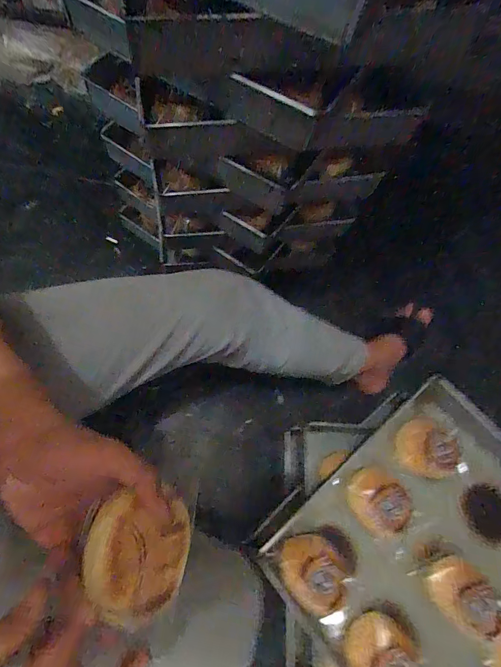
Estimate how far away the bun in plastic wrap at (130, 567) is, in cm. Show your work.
Endpoints: (131, 491), (131, 631)
Real size: about 10.6 cm
Size in pixels = 631 - 491 = 140 px
Focal length: about 350 px
Depth = focal length * real size / size in pixels = 350 * 10.6 / 140 = 26.5 cm
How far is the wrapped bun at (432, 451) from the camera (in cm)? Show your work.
Endpoints: (394, 448), (460, 448)
Real size: about 10.4 cm
Size in pixels = 460 - 394 = 66 px
Depth = focal length * real size / size in pixels = 350 * 10.4 / 66 = 55.2 cm
